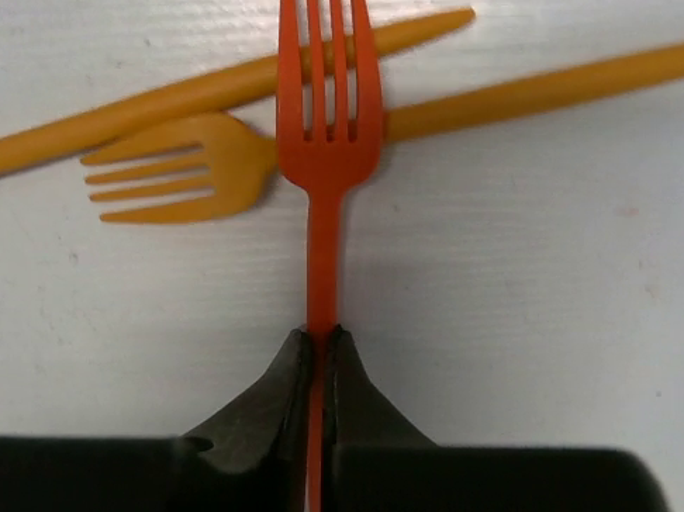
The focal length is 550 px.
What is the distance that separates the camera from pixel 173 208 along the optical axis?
137 millimetres

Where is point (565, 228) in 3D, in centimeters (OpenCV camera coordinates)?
(5.5, -0.7, 13.6)

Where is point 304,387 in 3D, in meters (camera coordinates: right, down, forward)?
(-0.007, 0.025, 0.102)

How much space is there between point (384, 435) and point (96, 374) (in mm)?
108

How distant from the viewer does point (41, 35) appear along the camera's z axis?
131 millimetres

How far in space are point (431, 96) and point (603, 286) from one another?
0.065 metres

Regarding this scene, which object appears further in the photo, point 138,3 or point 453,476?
point 138,3

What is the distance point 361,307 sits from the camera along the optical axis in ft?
0.475

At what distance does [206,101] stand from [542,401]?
11.7 cm

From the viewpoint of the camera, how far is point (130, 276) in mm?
146

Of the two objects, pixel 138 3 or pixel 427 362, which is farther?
pixel 427 362

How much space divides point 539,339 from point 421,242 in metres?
0.042

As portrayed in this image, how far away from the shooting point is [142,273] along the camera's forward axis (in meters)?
0.146

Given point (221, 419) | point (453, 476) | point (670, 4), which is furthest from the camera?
point (670, 4)

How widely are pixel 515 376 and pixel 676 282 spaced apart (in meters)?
0.047

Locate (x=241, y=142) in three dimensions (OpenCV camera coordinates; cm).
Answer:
(-2.3, -2.6, 12.8)

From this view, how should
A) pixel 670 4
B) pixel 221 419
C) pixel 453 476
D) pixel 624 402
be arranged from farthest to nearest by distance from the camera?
pixel 624 402 > pixel 670 4 > pixel 221 419 > pixel 453 476

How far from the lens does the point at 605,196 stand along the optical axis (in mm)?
133

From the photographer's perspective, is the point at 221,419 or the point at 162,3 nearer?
the point at 221,419

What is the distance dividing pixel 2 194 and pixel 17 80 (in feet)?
0.096

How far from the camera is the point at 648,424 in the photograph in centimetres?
14.9

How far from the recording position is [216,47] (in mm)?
129

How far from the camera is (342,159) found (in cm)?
12.6
